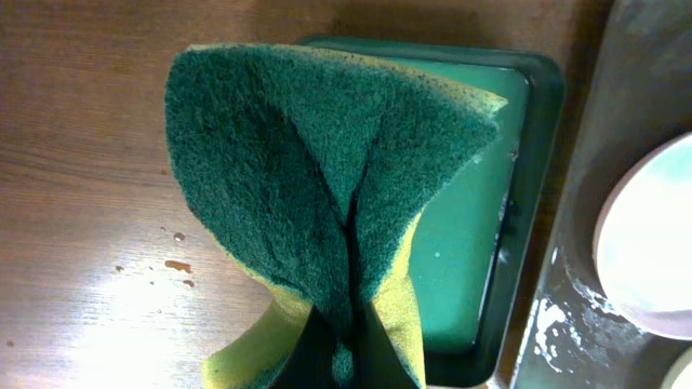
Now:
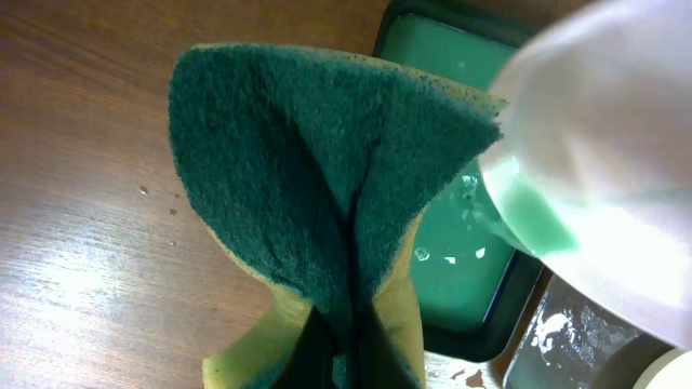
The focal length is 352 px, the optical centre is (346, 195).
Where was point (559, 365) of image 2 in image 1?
[571, 370]
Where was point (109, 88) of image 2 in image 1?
[69, 183]
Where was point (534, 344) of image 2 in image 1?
[537, 352]
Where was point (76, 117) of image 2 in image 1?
[49, 214]
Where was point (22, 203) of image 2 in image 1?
[27, 295]
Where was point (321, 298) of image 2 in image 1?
on the gripper
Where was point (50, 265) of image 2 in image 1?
[64, 342]
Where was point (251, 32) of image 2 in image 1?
hidden
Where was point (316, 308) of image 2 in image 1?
on the gripper
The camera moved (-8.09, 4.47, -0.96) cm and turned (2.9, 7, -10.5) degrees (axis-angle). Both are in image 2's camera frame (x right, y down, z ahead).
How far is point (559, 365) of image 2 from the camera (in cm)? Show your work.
In image 1: (571, 370)
Lens distortion: small
Corrected for the turn = (571, 370) rotated by (-2.9, -7, 10.5) degrees = (485, 414)
Parallax in x = 485 - 559 = -74 px
Pixels from centre = 485 - 346 = 139 px
Depth = (focal length · move right - pixels from centre · move ahead) / parallax = (352 · (-8.09) - 139 · (-0.96)) / (-74) = (-2847.68 - (-133.44)) / (-74) = -2714.24 / (-74) = 36.7 cm
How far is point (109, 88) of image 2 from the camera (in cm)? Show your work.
In image 1: (69, 183)
Lens distortion: small
Corrected for the turn = (69, 183) rotated by (-2.9, -7, 10.5) degrees = (0, 140)
Parallax in x = 0 - 109 = -109 px
Pixels from centre = 0 - 346 = -346 px
Depth = (focal length · move right - pixels from centre · move ahead) / parallax = (352 · (-8.09) - (-346) · (-0.96)) / (-109) = (-2847.68 - 332.16) / (-109) = -3179.84 / (-109) = 29.2 cm
